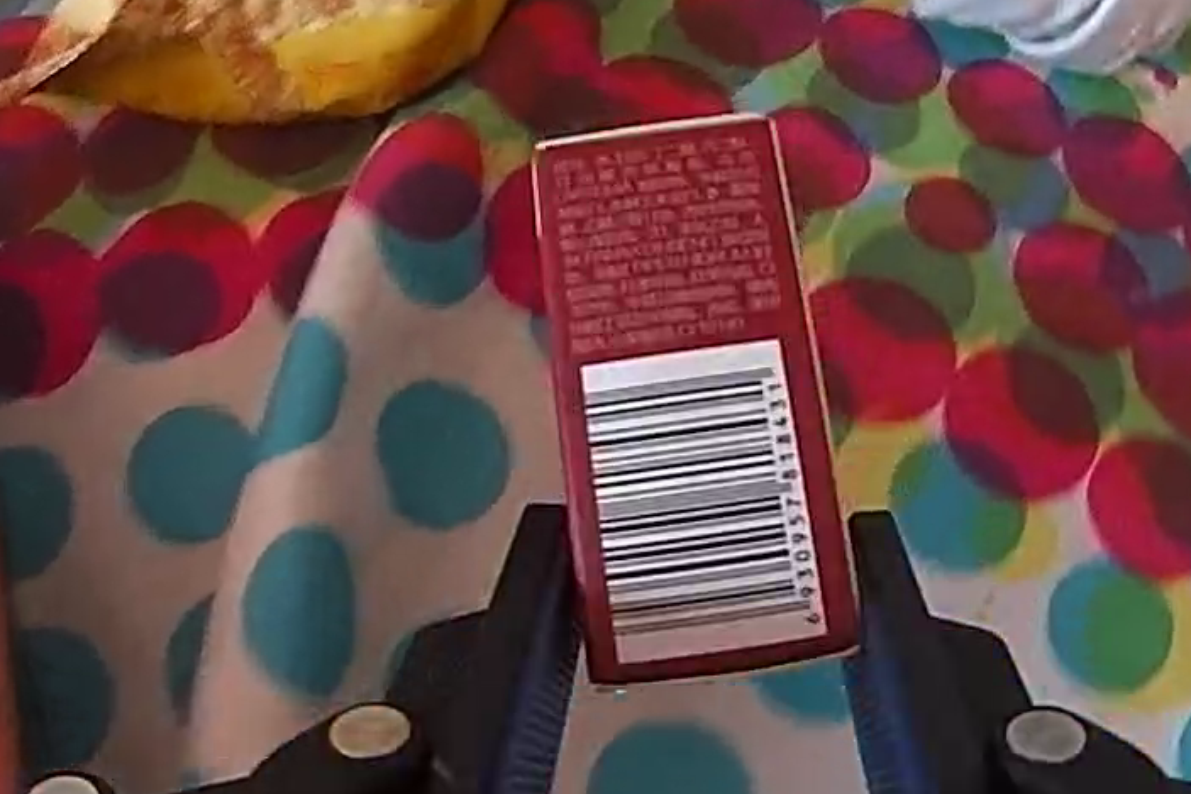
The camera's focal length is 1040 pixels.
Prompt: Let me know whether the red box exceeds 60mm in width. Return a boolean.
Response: False

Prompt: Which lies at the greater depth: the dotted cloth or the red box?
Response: The dotted cloth

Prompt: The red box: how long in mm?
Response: ~61mm

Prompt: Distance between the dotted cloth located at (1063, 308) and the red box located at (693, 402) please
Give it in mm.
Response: ~108mm

